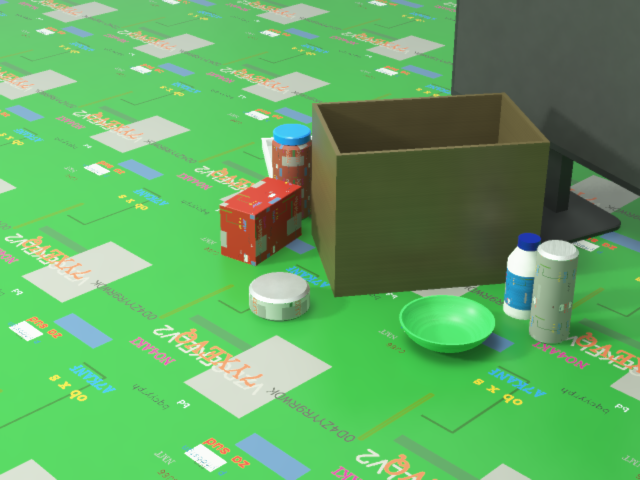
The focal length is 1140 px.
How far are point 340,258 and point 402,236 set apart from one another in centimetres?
9.2

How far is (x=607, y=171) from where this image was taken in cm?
171.3

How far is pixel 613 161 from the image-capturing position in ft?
5.57

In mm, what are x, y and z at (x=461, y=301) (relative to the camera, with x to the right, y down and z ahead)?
(194, 84, 1571)

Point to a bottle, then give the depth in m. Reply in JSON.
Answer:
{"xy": [521, 277], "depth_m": 1.556}

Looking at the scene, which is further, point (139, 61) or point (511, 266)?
point (139, 61)

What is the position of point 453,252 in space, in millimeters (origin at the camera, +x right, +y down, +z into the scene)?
(191, 18, 1635)

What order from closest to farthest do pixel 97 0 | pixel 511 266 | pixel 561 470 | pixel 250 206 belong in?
pixel 561 470 < pixel 511 266 < pixel 250 206 < pixel 97 0

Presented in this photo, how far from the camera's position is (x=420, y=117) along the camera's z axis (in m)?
1.74

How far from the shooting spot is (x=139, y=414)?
138.4cm

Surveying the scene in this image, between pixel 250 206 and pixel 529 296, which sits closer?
pixel 529 296

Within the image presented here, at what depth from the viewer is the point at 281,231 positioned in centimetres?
175.1

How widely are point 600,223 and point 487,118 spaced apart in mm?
258

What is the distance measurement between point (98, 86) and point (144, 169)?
0.45 meters

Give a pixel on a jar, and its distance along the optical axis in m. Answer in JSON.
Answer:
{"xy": [294, 160], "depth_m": 1.794}

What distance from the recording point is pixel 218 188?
196.0cm

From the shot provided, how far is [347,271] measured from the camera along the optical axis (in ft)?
5.31

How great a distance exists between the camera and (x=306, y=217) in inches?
72.88

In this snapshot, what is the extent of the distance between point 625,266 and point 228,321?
608 millimetres
